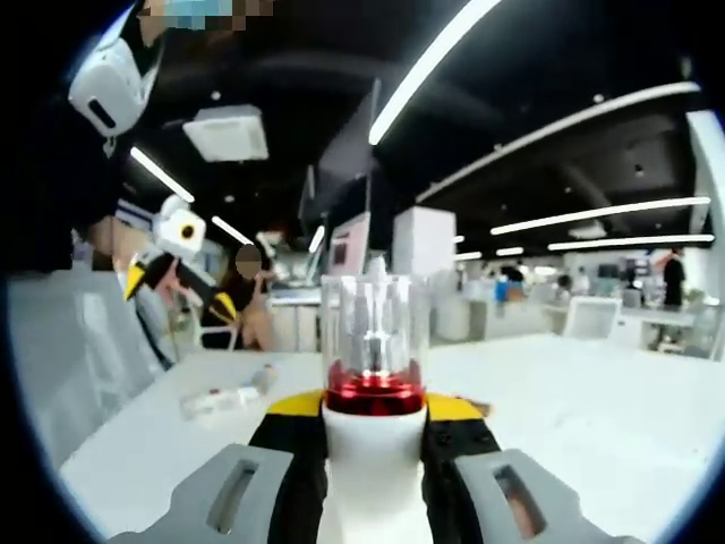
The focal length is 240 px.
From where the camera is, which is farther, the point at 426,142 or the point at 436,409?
the point at 426,142

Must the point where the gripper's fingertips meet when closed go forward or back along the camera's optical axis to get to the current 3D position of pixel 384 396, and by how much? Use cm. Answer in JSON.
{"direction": "back", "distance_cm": 5.3}

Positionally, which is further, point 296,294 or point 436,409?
point 296,294

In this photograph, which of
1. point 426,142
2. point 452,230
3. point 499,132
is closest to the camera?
point 499,132

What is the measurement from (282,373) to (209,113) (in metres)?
2.886

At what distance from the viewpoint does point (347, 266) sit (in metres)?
0.777

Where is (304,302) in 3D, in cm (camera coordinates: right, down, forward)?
(-19.4, 4.9, 61.7)

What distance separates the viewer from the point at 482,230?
4.990 m

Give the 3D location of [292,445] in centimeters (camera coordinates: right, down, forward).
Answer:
(-2.6, 5.1, 6.0)

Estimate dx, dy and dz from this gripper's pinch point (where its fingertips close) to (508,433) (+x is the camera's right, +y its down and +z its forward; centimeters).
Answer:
(14.5, 12.4, 8.9)

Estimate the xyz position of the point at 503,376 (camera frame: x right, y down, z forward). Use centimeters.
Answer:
(25.0, 18.5, 40.5)

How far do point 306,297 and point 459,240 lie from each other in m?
5.332

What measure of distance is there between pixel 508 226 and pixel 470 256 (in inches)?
43.86

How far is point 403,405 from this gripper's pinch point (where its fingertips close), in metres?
0.054

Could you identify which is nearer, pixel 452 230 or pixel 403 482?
pixel 403 482

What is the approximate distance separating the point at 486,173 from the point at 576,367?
3704 mm

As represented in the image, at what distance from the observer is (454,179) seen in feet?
11.696

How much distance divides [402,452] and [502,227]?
5477 mm

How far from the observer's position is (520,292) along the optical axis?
103.15 inches

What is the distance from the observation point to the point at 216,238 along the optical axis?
423.4cm

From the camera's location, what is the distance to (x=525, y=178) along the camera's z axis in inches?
120.47

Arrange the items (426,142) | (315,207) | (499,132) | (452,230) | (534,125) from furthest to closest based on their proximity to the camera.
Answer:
1. (452,230)
2. (426,142)
3. (499,132)
4. (534,125)
5. (315,207)

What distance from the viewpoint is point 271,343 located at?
5.339ft

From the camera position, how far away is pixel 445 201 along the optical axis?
4.485 m

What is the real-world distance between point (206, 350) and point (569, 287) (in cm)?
472.1

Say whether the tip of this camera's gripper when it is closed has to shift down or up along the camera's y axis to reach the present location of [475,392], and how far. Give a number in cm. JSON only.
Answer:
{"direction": "down", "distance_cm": 12.5}

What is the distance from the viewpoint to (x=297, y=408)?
0.272ft
